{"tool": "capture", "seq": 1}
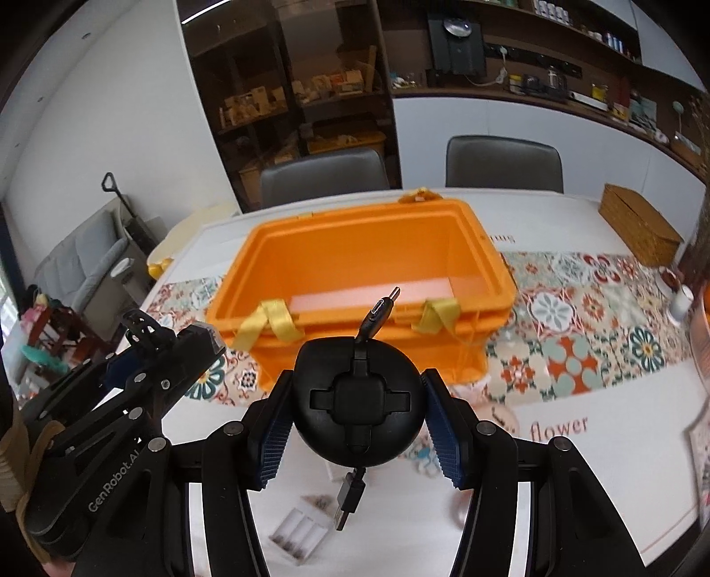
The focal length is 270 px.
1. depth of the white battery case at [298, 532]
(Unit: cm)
20.9
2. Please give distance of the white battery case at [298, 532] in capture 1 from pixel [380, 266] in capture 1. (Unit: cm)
36.2
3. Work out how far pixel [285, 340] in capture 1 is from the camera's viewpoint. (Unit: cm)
23.0
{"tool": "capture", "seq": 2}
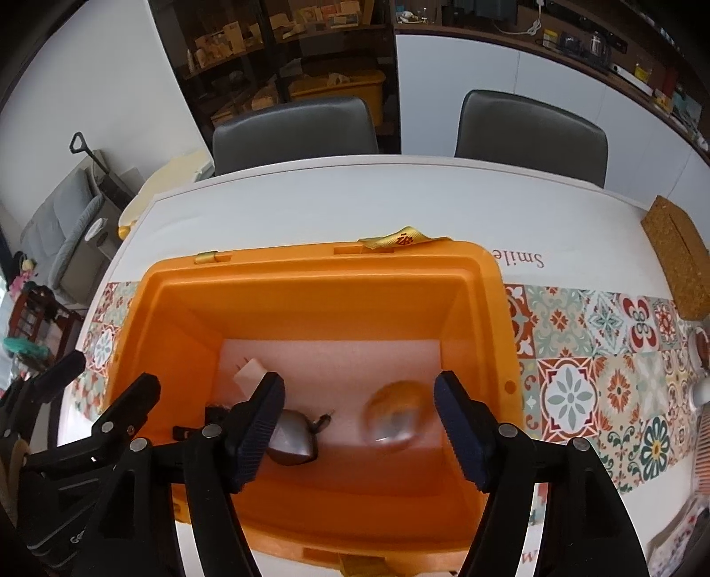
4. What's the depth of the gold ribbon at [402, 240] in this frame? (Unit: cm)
15.4
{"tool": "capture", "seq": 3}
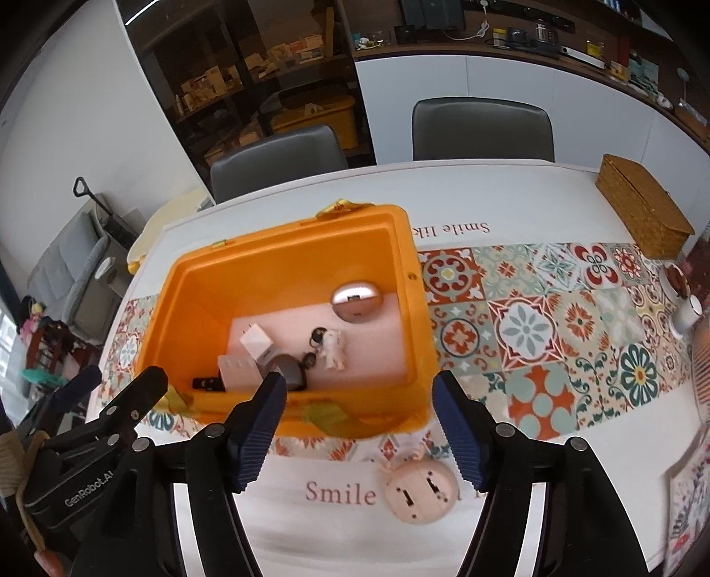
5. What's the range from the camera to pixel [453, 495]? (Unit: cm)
20.3
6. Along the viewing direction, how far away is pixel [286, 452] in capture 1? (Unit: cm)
28.3
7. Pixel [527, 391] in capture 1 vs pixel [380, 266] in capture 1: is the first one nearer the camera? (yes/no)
yes
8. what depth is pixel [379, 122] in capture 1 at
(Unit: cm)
131.4
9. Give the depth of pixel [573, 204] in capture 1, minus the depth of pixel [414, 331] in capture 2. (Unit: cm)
30.8
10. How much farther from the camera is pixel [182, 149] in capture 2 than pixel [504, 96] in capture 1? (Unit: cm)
46.9
